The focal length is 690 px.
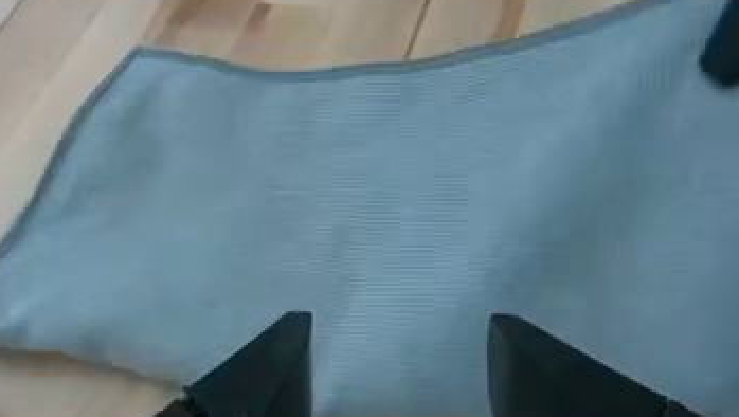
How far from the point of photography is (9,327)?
25.0 cm

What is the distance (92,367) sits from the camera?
9.76 inches

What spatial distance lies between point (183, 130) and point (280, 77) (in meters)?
0.050

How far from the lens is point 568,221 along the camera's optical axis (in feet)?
0.793

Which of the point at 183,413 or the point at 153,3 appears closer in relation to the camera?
the point at 183,413

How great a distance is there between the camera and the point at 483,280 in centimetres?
23.9

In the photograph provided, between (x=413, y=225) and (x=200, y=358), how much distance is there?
0.300 ft

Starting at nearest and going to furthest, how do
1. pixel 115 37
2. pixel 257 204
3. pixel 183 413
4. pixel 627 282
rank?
pixel 183 413
pixel 627 282
pixel 257 204
pixel 115 37

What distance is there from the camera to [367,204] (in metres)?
0.267

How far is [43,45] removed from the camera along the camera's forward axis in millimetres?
355

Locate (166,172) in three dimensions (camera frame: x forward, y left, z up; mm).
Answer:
(293, 88, 15)

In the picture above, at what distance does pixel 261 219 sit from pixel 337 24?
0.114 meters

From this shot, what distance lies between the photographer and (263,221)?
27.3 centimetres

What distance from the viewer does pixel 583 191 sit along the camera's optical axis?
0.245 metres

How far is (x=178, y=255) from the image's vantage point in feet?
0.883

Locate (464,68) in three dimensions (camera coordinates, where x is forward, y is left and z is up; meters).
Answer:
(0.293, -0.040, 0.059)

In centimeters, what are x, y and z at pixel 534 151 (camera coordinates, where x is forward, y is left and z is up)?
(25.8, -6.1, 2.1)

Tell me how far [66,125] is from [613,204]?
24.4cm

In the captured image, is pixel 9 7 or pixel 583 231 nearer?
pixel 583 231

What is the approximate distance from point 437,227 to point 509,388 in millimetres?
160

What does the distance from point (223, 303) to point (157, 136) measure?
9.4 cm

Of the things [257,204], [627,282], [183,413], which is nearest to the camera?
[183,413]

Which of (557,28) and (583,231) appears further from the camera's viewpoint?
(557,28)
